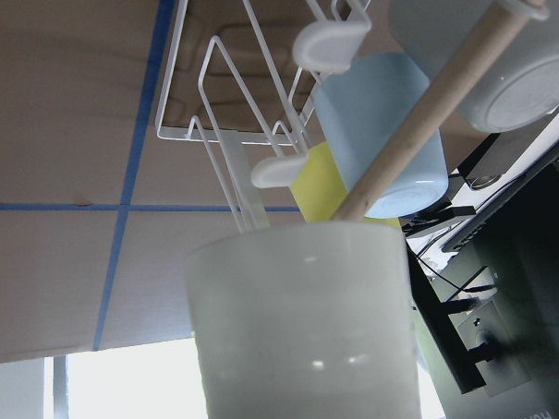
<question>What's the z-distance of the spot at pixel (105, 207) from the camera? Measure in inches.</question>
<answer>The camera sees the spot at pixel (105, 207) at a depth of 16.8 inches.</answer>
<question>What's the z-distance of the spot at pixel (359, 227) from the camera? Measure in inches.</question>
<answer>The camera sees the spot at pixel (359, 227) at a depth of 4.2 inches.</answer>
<question>What's the z-distance of the spot at pixel (134, 217) from the camera? Measure in inches.</question>
<answer>The camera sees the spot at pixel (134, 217) at a depth of 17.8 inches.</answer>
<question>What's the z-distance of the spot at pixel (380, 237) from the camera? Measure in inches.</question>
<answer>The camera sees the spot at pixel (380, 237) at a depth of 4.3 inches.</answer>
<question>What's the z-distance of the spot at pixel (360, 391) from the camera? Measure in inches.</question>
<answer>The camera sees the spot at pixel (360, 391) at a depth of 3.9 inches.</answer>
